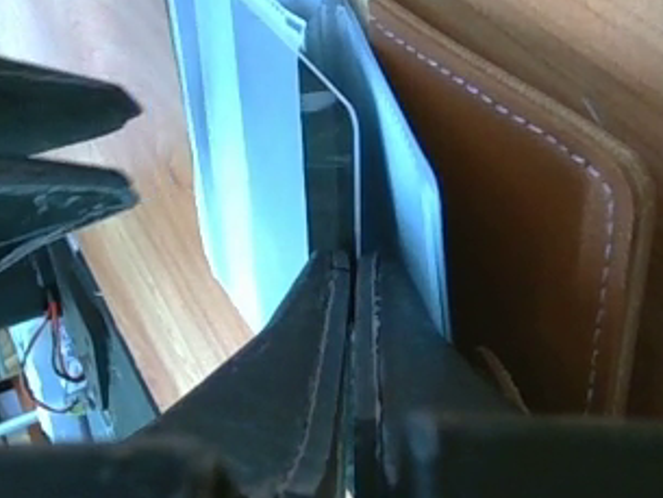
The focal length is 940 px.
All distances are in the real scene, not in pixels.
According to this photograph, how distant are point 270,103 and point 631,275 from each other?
0.080 m

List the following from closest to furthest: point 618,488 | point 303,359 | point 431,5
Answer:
1. point 618,488
2. point 303,359
3. point 431,5

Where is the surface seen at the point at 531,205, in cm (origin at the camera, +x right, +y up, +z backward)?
(2.5, 0.6, -11.6)

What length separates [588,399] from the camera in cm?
11.7

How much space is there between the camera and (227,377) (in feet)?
0.305

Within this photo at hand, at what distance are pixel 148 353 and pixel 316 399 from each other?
0.347m

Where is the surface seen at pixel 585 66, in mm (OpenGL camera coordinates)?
(31, 22, -111)

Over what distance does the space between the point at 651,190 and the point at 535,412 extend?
0.038 meters

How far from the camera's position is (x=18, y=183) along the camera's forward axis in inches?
8.03

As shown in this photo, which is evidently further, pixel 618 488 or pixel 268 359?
pixel 268 359

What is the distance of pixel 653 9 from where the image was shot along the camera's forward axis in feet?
0.321

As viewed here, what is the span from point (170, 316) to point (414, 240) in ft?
0.801

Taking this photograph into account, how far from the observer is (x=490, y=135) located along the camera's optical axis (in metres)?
0.119

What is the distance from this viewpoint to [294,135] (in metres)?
0.158

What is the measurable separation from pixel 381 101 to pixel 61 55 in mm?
308

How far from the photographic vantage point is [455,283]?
0.139 m

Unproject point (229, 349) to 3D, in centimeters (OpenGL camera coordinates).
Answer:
(-3.2, -3.1, -29.8)

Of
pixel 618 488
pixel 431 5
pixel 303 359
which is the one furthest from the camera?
pixel 431 5

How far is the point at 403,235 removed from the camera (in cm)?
13.0

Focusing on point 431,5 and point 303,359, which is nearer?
point 303,359

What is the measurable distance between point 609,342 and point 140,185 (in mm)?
251

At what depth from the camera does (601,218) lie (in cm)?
10.5

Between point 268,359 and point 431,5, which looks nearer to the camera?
point 268,359
